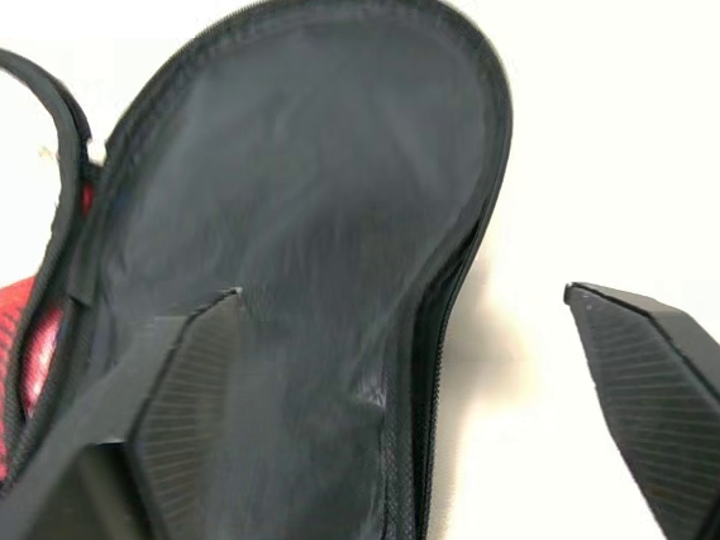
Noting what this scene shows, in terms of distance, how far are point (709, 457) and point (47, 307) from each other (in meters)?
0.202

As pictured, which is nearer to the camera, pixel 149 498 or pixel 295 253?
pixel 149 498

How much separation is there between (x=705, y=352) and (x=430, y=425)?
0.302 ft

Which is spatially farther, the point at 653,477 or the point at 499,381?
the point at 499,381

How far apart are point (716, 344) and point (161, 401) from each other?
0.078m

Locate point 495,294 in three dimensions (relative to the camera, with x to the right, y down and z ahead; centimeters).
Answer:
(4.5, 0.8, 16.9)

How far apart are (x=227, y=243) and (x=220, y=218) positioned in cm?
2.4

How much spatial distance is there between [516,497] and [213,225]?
132 mm

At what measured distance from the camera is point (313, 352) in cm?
16.6

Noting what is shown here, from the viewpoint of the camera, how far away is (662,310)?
0.081 m

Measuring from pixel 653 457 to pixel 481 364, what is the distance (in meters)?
0.085

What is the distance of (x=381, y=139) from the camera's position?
0.191 m

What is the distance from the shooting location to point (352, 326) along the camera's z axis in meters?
0.166

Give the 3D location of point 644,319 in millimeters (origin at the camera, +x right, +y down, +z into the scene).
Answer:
(45, 8, 79)

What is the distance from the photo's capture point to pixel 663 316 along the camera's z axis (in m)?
0.079

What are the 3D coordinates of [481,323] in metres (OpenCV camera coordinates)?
(0.040, 0.017, 0.166)

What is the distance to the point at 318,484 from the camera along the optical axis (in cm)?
15.0

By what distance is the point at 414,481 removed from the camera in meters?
0.145

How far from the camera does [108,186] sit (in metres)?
0.208

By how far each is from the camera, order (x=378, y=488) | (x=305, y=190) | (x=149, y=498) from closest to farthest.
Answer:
1. (x=149, y=498)
2. (x=378, y=488)
3. (x=305, y=190)

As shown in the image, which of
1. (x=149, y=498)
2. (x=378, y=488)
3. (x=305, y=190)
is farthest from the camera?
(x=305, y=190)

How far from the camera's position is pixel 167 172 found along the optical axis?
20.8 centimetres

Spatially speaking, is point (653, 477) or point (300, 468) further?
point (300, 468)
